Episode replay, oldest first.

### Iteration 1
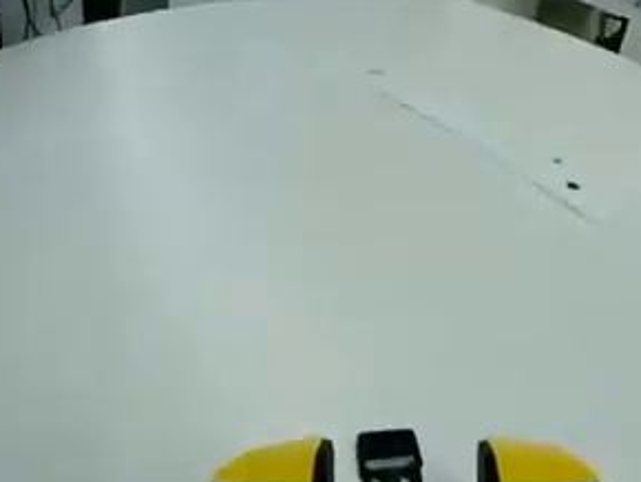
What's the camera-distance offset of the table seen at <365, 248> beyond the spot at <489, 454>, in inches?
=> 4.7 inches.
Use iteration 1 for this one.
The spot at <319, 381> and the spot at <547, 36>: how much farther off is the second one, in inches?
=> 21.2 inches.
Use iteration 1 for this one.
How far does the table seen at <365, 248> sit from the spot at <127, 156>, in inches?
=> 6.7 inches.

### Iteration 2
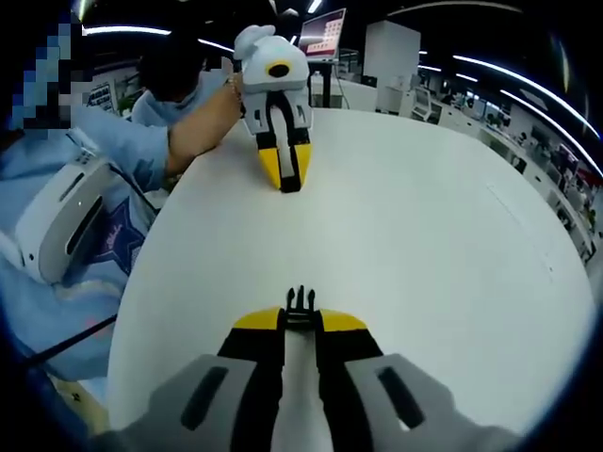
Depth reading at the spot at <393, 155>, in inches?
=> 12.2 inches.

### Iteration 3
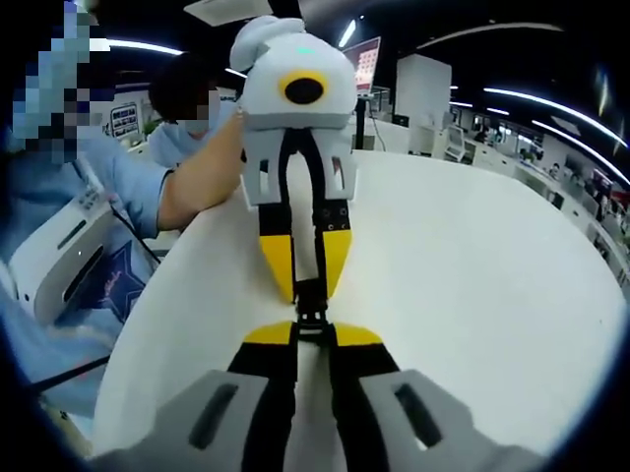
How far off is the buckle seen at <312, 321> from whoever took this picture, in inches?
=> 4.7 inches.
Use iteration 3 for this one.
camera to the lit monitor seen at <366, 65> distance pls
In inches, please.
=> 20.2 inches.
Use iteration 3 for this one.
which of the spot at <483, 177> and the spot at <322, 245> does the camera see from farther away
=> The spot at <483, 177>.
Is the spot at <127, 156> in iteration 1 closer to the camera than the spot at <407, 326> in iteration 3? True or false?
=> False.
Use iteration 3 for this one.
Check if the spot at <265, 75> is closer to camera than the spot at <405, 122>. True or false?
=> True.
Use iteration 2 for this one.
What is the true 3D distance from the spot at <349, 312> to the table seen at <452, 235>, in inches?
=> 6.0 inches.
